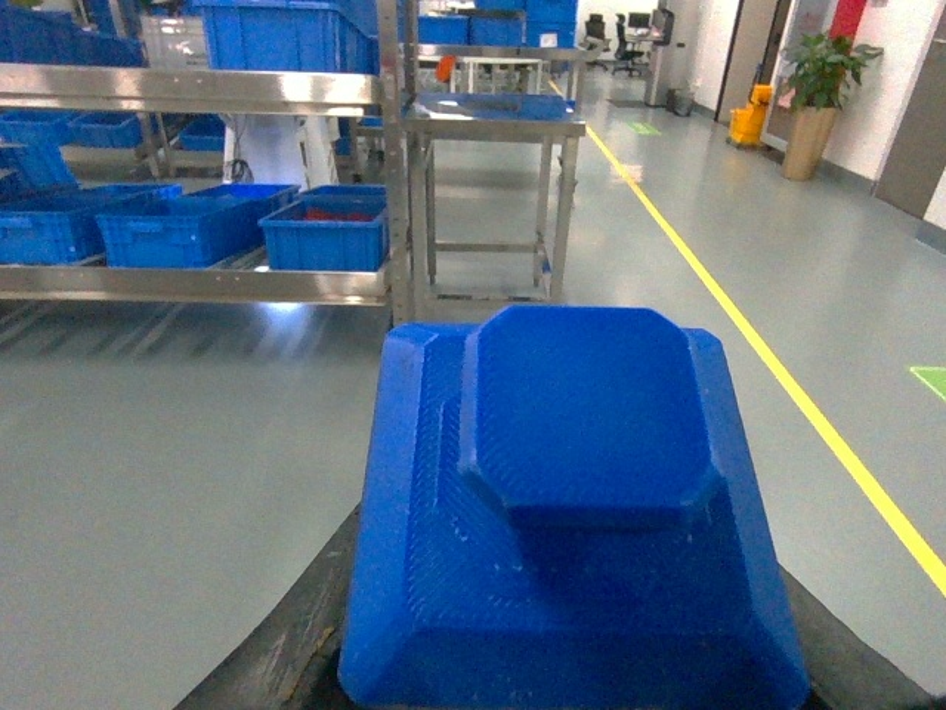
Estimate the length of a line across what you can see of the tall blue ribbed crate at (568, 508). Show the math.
Actual size ≈ 4.5 cm
Endpoints: (362, 508), (761, 508)
Size in pixels = 761 − 362 = 399 px
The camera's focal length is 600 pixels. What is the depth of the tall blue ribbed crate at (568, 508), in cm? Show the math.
Distance from the camera = focal length × actual size ÷ size in pixels = 600 × 4.5 ÷ 399 = 6.8 cm
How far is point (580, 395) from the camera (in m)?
0.06
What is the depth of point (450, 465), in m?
0.07
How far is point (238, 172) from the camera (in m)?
2.81
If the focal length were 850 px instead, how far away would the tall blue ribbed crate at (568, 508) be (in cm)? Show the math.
Distance from the camera = focal length × actual size ÷ size in pixels = 850 × 4.5 ÷ 399 = 9.6 cm
